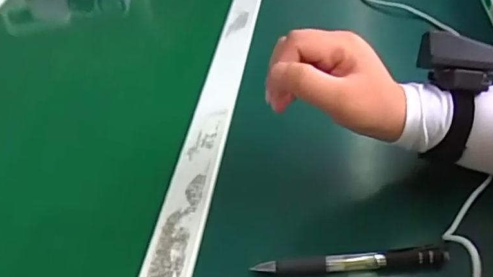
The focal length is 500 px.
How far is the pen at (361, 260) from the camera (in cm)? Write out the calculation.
Opposite edges: (252, 273), (448, 254)
Physical span across the line of sight ≈ 14.5 cm
Span in pixels = √((448 - 252)² + (273 - 254)²) = 197 px
Depth = focal length · physical span / span in pixels = 500 · 14.5 / 197 = 36.8 cm
